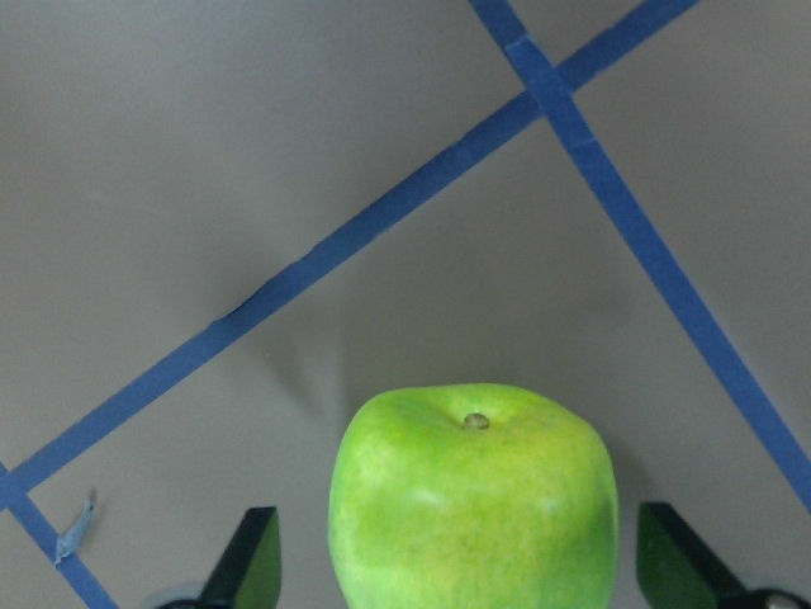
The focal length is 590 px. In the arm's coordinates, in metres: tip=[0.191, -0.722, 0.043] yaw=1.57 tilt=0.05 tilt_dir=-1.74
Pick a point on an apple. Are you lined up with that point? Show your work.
Apple: pixel (474, 491)
Spot straight below the gripper: (454, 517)
Gap right in the picture: about 0.005 m
Gap up in the picture: about 0.018 m
Picture right, in the arm's axes = (cos(yaw), sin(yaw)) = (cos(1.57), sin(1.57)) = (0.001, 1.000)
Picture up, in the arm's axes = (-sin(yaw), cos(yaw)) = (-1.000, 0.001)
Move = gap right * picture right + gap up * picture up = 0.005 * (0.001, 1.000) + 0.018 * (-1.000, 0.001) = (-0.018, 0.005) m
Target = tip + move = (0.191, -0.722) + (-0.018, 0.005) = (0.173, -0.717) m
Length of the move = sqrt((-0.018)^2 + 0.005^2) = 0.019 m
Lined up (within 0.02 m)? 0.019 < 0.02, so yes
